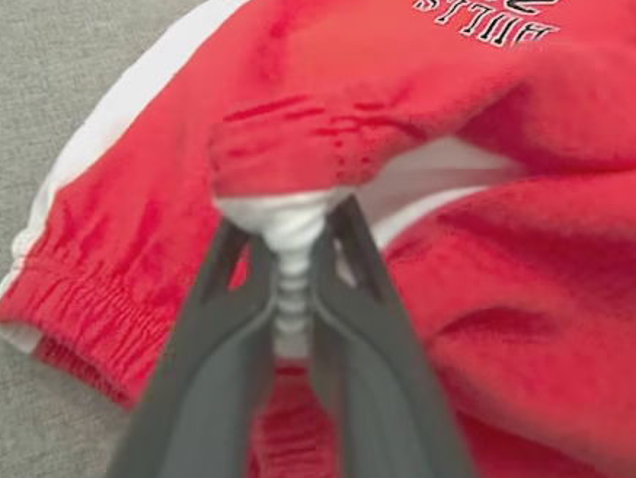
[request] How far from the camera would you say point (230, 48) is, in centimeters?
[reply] 24.5 centimeters
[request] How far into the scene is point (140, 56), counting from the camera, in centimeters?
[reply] 27.1 centimeters
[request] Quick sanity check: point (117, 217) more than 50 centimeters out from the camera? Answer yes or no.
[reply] No
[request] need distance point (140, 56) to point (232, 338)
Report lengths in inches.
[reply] 8.6 inches
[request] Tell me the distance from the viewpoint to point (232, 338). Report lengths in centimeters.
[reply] 7.7 centimeters
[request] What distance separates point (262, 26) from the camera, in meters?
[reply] 0.261 meters
